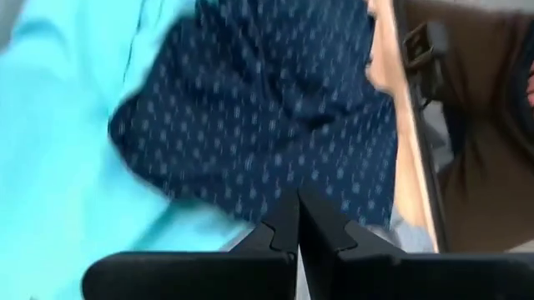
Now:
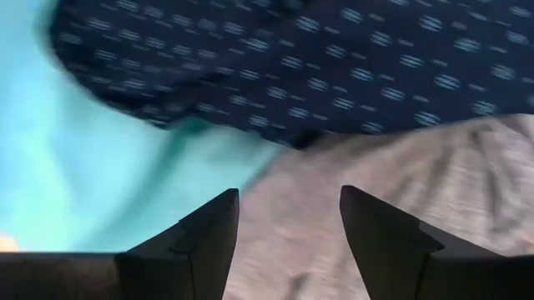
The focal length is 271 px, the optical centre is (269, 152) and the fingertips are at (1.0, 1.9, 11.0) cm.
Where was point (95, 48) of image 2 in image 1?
[139, 142]
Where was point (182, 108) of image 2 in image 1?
[187, 190]
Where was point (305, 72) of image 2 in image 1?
[273, 184]
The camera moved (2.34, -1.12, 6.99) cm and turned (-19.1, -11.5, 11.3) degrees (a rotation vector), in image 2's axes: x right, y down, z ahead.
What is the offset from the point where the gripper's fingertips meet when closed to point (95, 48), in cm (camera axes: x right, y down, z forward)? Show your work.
Match in image 1: (139, 142)
Lens distortion: small
With the camera's turn undone = (139, 142) rotated by (19.1, 11.5, -11.3) degrees = (188, 72)
Parallax in x = 188 - 95 = 93 px
Pixels from centre = 188 - 269 = -81 px
Depth = (focal length × move right - pixels from centre × move ahead) / parallax = (271 × 2.34 - (-81) × 6.99) / 93 = (634.14 - (-566.19)) / 93 = 1200.33 / 93 = 12.9 cm
Right of the camera = (x - centre x) × depth / focal length = (95 - 269) × 12.9 / 271 = -8.3 cm
Down from the camera = (y - centre y) × depth / focal length = (48 - 152) × 12.9 / 271 = -5.0 cm
Offset = (right, down, depth) - fingertips = (-8.3, -5.0, 12.9) - (1.0, 1.9, 11.0) = (-9.3, -6.9, 1.9) cm
Between the fingers? no
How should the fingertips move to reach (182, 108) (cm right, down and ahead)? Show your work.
Match in image 1: (187, 190)
Lens distortion: small
With the camera's turn undone = (187, 190) rotated by (19.1, 11.5, -11.3) degrees = (244, 109)
Parallax in x = 244 - 182 = 62 px
Pixels from centre = 244 - 269 = -25 px
Depth = (focal length × move right - pixels from centre × move ahead) / parallax = (271 × 2.34 - (-25) × 6.99) / 62 = (634.14 - (-174.75)) / 62 = 808.89 / 62 = 13.0 cm
Right of the camera = (x - centre x) × depth / focal length = (182 - 269) × 13.0 / 271 = -4.2 cm
Down from the camera = (y - centre y) × depth / focal length = (108 - 152) × 13.0 / 271 = -2.1 cm
Offset = (right, down, depth) - fingertips = (-4.2, -2.1, 13.0) - (1.0, 1.9, 11.0) = (-5.2, -4.0, 2.0) cm
Between the fingers? no
